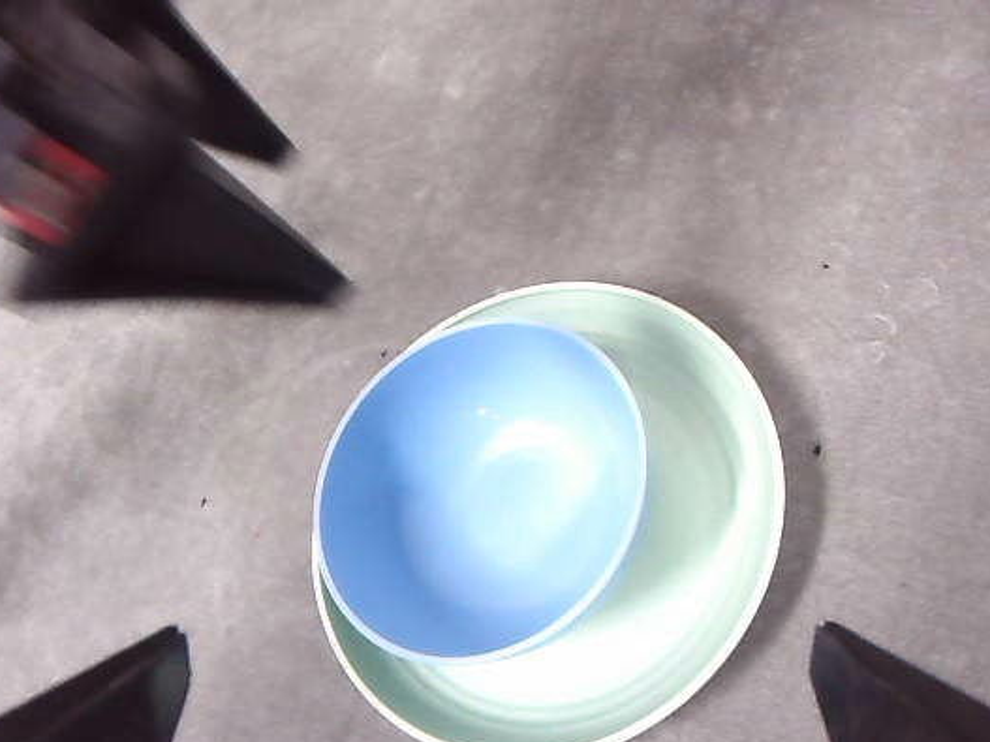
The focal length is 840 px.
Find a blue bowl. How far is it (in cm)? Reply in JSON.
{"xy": [478, 506], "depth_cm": 37.0}
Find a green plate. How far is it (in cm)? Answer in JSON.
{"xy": [583, 694], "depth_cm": 32.5}
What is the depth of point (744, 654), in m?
0.31
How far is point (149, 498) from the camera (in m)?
0.46
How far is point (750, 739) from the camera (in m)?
0.30
